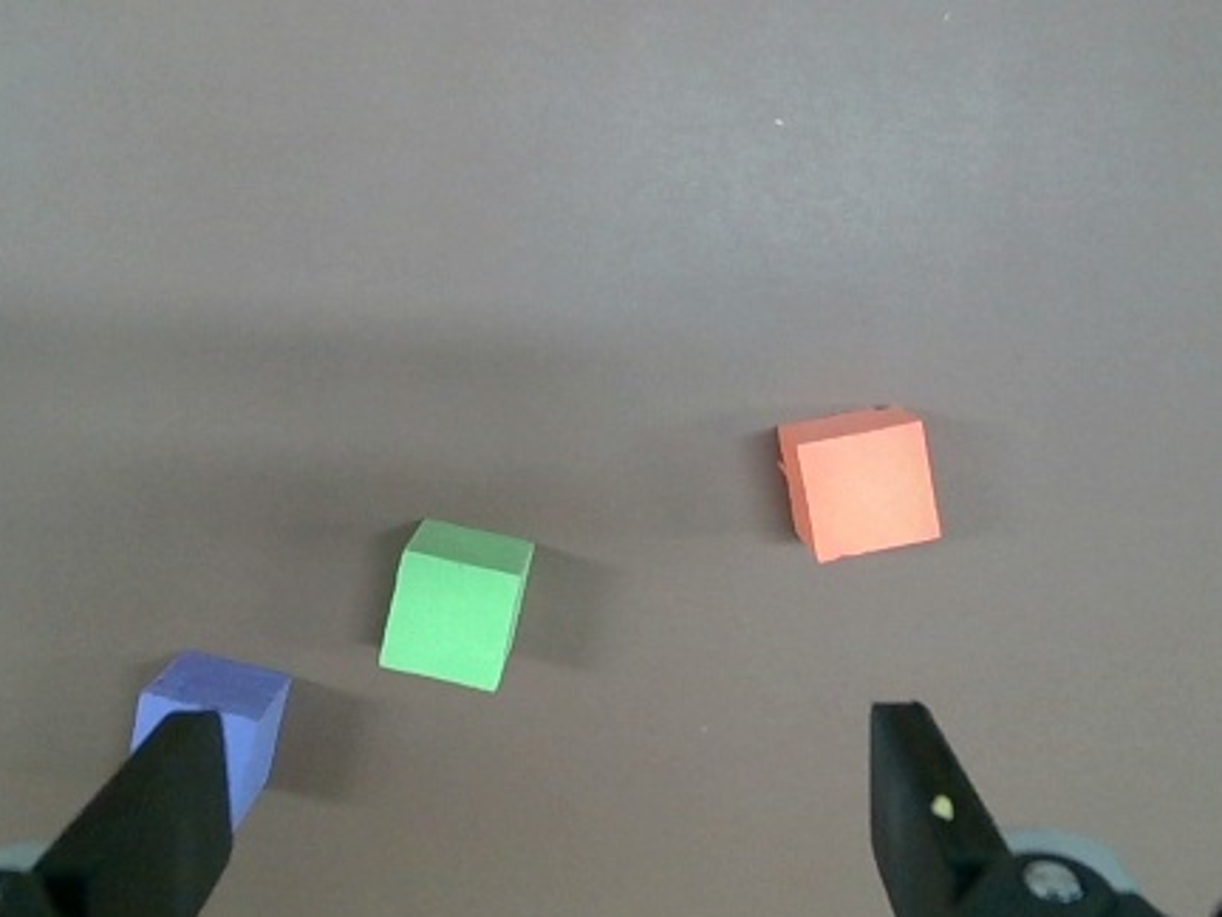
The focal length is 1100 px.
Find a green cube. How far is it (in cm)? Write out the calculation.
Position in the image: (459, 607)
Edges: (437, 681), (473, 527)
Span in the image = sqrt((473 - 437)^2 + (681 - 527)^2) = 158 px
True span ≈ 7.9 cm
Depth = focal length * true span / span in the image = 1100 * 7.9 / 158 = 55.0 cm
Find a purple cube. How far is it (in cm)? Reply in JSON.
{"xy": [216, 680], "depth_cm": 56.3}
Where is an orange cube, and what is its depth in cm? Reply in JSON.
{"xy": [861, 488], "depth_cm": 52.1}
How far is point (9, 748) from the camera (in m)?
0.591
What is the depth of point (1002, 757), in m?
0.596
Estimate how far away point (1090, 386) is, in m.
0.578
